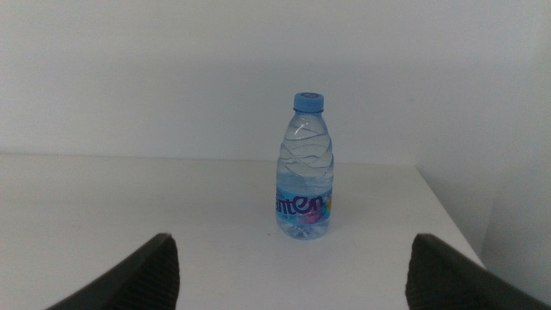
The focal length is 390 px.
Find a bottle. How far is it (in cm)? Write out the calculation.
Location: (303, 172)
Opposite edges: (303, 239), (307, 92)
Size in the image = sqrt((307 - 303)^2 + (239 - 92)^2) = 147 px
True size ≈ 17.0 cm
Distance = focal length * true size / size in the image = 390 * 17.0 / 147 = 45.1 cm
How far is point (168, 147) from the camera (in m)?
0.681
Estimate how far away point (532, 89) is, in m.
0.597
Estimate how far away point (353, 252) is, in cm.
44.2
